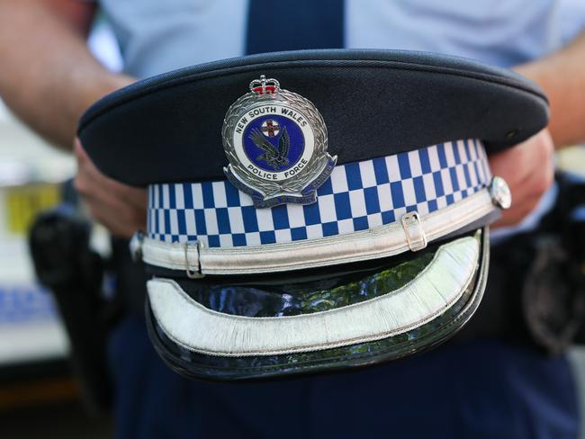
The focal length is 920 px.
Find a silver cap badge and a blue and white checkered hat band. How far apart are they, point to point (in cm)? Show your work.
Silver cap badge: pixel (275, 146), depth ≈ 44.8 cm
Blue and white checkered hat band: pixel (331, 207), depth ≈ 46.4 cm
Gap in the image plane ≈ 4.1 cm
Depth gap = 46.4 - 44.8 = 1.6 cm
Total distance = √(gap in the image plane² + depth gap²) = √(4.1² + 1.6²) = 4.4 cm
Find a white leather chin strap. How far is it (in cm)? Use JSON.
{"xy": [319, 247], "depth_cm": 45.8}
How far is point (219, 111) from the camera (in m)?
0.459
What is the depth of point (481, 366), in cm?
61.4
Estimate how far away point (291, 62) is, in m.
0.438
